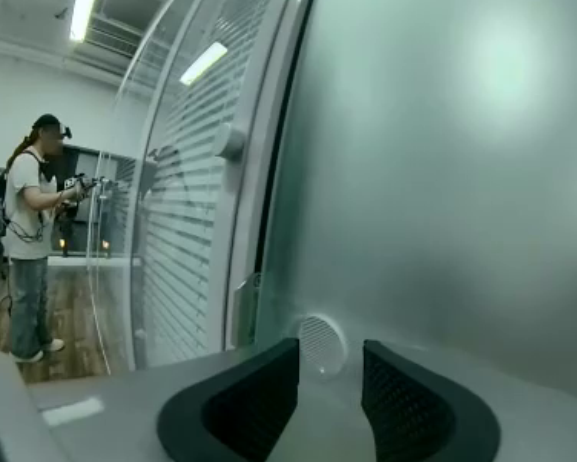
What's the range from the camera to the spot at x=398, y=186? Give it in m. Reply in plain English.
Its depth is about 0.113 m.

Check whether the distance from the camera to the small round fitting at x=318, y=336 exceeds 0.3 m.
no

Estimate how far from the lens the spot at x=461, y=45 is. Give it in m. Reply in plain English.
About 0.085 m.

